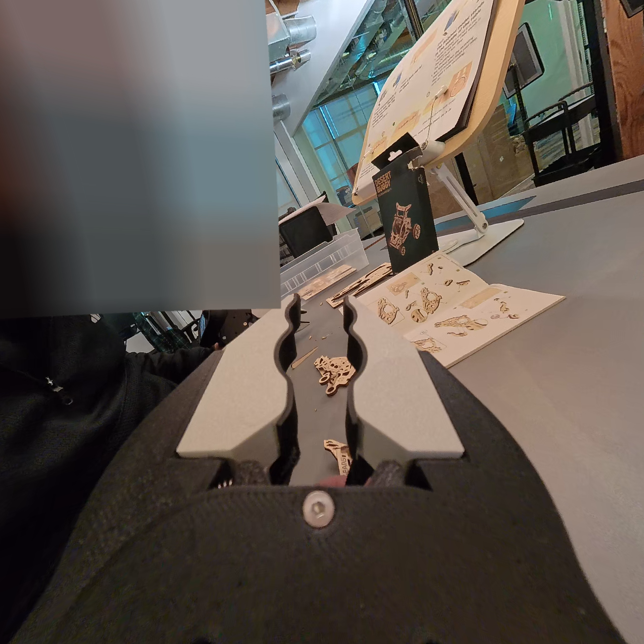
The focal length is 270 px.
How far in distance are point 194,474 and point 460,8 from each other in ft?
2.003

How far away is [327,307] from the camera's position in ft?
1.928

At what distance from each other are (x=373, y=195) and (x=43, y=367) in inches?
20.85

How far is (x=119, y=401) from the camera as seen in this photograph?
29.0 centimetres

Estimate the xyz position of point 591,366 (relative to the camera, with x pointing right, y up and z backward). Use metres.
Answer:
(0.172, -0.028, -0.172)

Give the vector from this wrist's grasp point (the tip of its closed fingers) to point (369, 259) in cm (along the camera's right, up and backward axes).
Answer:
(14.1, 17.2, -65.5)

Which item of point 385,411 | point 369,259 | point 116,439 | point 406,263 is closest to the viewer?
point 385,411

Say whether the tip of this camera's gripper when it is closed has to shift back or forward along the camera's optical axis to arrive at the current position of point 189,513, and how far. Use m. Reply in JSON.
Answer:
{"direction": "back", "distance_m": 0.104}

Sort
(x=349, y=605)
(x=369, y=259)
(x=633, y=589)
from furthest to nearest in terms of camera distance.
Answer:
(x=369, y=259), (x=633, y=589), (x=349, y=605)

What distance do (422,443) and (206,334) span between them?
0.416m

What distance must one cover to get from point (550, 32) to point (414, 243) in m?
4.606

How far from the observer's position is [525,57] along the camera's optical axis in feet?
5.812

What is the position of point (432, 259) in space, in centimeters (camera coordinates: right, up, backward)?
(15.2, 8.6, -37.2)

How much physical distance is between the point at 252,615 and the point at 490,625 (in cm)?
3.3

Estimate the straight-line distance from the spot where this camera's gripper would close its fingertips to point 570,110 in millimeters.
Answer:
2121

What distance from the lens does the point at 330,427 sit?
247 millimetres

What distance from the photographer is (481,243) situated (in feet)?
1.471

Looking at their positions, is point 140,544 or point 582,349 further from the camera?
point 582,349

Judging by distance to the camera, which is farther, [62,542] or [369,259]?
[369,259]

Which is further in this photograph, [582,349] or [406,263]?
[406,263]

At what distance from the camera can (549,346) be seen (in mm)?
202

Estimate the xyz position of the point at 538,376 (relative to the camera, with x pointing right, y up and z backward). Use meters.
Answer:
(0.148, -0.037, -0.184)

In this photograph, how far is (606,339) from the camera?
7.19 inches

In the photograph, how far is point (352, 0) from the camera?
2.847 meters

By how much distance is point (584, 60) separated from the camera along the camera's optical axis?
2926 mm

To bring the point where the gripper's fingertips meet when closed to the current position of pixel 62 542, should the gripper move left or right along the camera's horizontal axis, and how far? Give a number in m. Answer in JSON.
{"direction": "left", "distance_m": 0.202}

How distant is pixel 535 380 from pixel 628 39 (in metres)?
2.827
